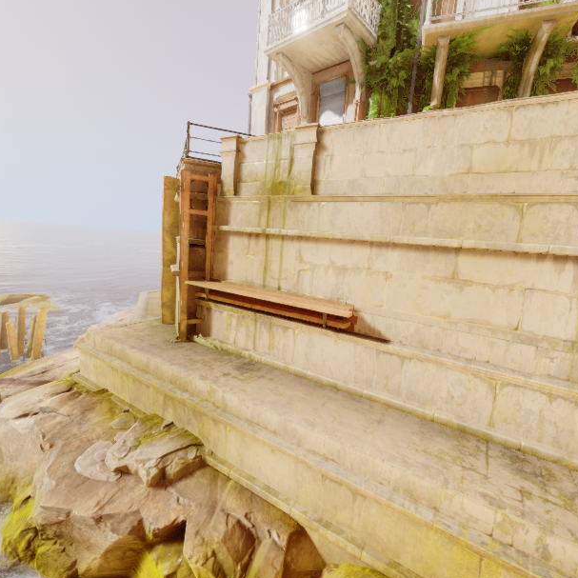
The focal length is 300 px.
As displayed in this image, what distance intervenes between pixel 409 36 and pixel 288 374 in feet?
37.2

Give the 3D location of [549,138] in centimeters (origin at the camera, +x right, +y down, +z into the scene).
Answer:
(414, -238, 474)

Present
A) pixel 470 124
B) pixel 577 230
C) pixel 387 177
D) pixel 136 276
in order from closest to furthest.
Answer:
pixel 577 230
pixel 470 124
pixel 387 177
pixel 136 276

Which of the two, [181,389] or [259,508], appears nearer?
[259,508]

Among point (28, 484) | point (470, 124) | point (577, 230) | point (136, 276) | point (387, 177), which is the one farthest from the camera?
point (136, 276)

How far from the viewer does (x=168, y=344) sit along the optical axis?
855 centimetres

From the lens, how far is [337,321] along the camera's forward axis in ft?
21.3

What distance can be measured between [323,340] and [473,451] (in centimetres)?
331

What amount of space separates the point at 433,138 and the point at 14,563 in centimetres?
1075

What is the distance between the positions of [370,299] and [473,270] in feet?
6.43

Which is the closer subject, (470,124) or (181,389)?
(470,124)

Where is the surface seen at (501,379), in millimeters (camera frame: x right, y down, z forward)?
(3581, 1528, 5097)

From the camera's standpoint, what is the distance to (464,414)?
5.48 m

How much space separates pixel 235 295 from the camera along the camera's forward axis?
27.4 feet

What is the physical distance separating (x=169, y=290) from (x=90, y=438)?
4743 mm

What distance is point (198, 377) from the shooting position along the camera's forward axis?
6712 millimetres

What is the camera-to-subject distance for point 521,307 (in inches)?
199

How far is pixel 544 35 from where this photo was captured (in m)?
7.47

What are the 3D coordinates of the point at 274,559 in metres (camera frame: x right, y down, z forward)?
(-0.22, 4.21, 4.79)

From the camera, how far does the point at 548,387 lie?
4.75 meters

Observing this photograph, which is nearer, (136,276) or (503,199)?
(503,199)

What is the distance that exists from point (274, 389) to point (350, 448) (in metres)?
2.09

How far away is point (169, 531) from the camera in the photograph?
523 centimetres
